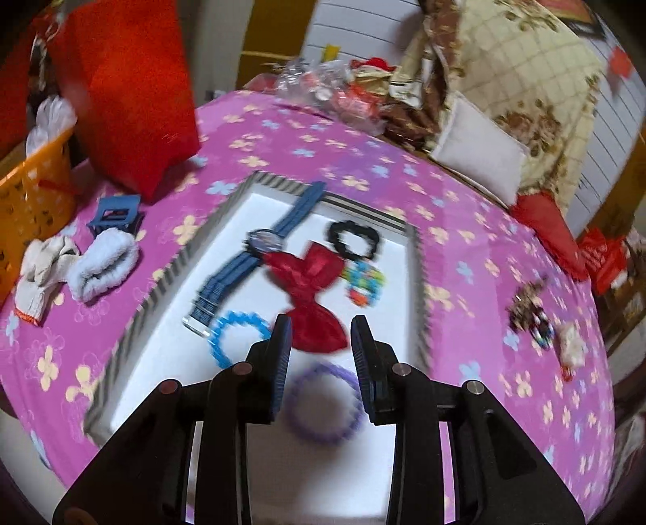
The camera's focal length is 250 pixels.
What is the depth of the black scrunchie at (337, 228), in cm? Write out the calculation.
Real span ≈ 6.3 cm
Edge pixels: (327, 233), (377, 249)
Span in pixels = √((377 - 327)² + (249 - 233)²) = 52 px
Depth = focal length · real span / span in pixels = 250 · 6.3 / 52 = 30.3 cm
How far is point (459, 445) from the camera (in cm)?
5.0
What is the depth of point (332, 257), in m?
0.25
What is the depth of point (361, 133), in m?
0.64
